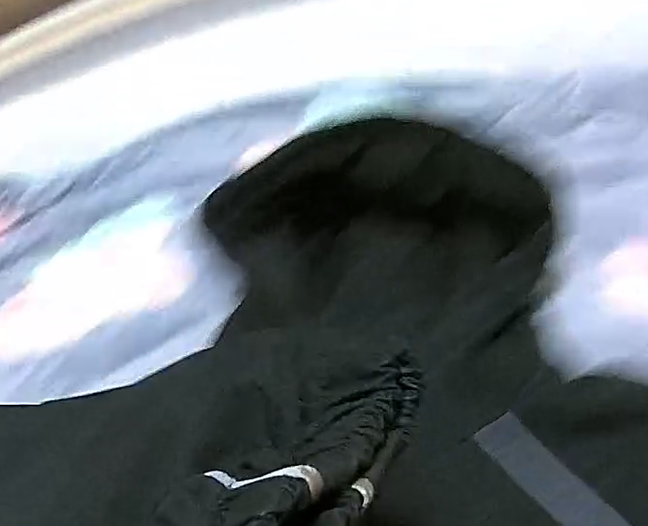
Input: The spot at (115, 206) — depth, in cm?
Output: Looks like 74.0 cm.
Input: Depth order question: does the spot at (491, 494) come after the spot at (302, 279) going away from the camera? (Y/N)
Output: N
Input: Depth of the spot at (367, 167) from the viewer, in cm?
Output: That's 44.9 cm.
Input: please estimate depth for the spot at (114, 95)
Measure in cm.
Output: 82.9 cm, roughly.
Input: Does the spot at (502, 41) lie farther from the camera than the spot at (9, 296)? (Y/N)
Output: Y
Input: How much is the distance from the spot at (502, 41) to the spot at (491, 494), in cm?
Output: ~67.5 cm
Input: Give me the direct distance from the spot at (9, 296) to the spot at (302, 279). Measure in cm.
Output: That's roughly 38.5 cm.
